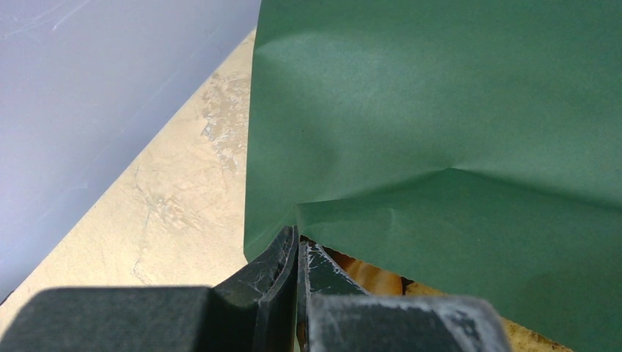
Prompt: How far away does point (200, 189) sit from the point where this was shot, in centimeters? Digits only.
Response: 32.7

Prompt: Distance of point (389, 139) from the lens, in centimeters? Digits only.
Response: 20.9

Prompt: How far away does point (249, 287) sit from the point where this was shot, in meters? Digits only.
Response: 0.077

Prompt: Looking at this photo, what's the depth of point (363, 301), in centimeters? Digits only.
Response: 3.3

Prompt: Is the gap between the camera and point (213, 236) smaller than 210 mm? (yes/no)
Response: no

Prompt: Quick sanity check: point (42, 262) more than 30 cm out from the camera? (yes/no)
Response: yes

